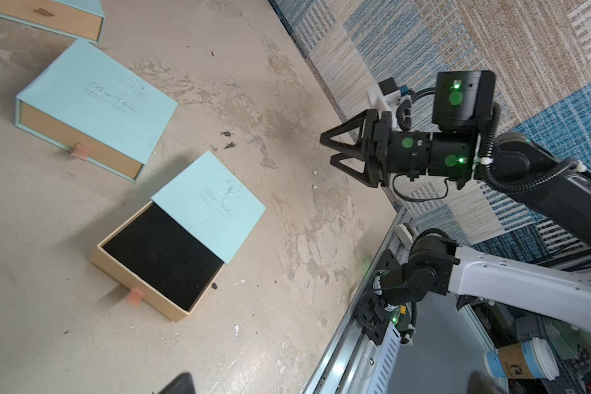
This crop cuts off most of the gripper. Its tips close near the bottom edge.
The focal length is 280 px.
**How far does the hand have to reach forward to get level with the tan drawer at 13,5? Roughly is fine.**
I'd say 24 centimeters.

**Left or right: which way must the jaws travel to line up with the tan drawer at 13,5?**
Left for the tan drawer at 13,5.

